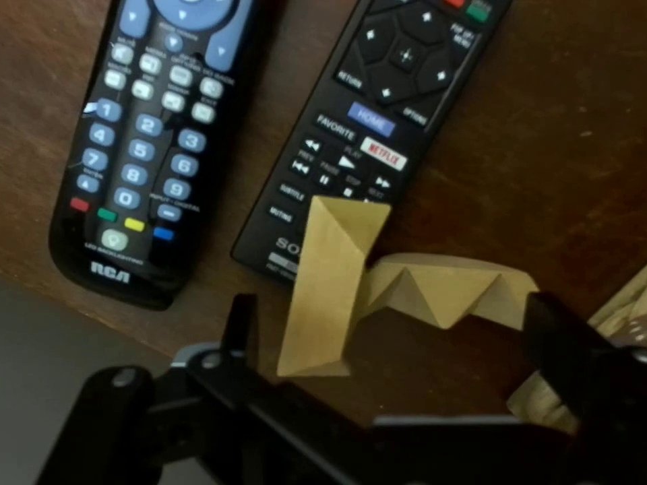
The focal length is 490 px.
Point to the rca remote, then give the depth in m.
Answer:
(143, 135), 0.159 m

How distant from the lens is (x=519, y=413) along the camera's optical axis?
0.691 ft

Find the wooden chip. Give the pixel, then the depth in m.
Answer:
[327, 289], 0.159 m

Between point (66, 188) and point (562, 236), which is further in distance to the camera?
point (562, 236)

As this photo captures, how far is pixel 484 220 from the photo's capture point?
19.6 centimetres

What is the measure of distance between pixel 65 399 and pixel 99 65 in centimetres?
14.0

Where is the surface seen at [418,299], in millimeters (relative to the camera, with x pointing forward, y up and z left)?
(178, -20, -34)

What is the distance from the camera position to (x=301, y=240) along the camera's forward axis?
17.9 cm

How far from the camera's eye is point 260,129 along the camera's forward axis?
0.185 metres

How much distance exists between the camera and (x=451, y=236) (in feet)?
0.647

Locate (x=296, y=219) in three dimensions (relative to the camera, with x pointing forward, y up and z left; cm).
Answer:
(17.7, 0.8, 1.0)

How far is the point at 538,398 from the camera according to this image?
0.204 m

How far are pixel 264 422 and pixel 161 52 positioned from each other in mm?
121

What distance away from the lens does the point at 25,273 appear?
0.632 feet

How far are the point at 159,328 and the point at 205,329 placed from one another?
1.9 centimetres

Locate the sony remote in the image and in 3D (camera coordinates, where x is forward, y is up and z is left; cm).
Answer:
(371, 135), at (17.1, 3.7, -1.6)

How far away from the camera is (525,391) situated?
0.210 metres

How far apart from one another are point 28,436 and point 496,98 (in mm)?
240

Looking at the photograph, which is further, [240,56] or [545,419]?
[545,419]
